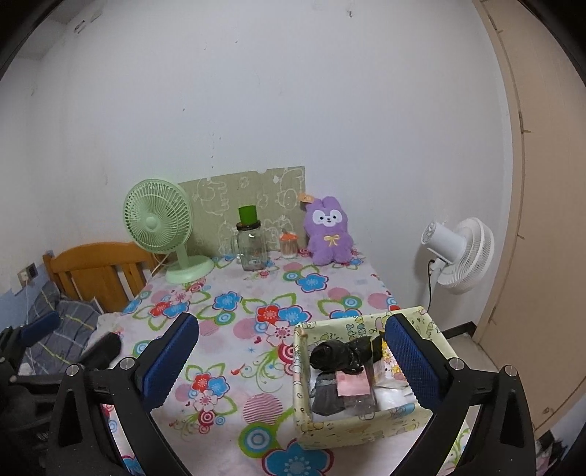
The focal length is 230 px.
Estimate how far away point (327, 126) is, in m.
0.646
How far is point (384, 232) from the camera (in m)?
0.794
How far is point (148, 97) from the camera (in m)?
0.552
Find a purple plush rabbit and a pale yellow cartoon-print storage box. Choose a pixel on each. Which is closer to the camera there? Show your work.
Purple plush rabbit: at (326, 220), depth ≈ 66.7 cm
Pale yellow cartoon-print storage box: at (357, 430), depth ≈ 16.0 cm
Compare the depths: 16.0 < 66.7
Closer to the camera: pale yellow cartoon-print storage box
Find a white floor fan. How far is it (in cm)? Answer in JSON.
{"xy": [464, 252], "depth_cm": 59.8}
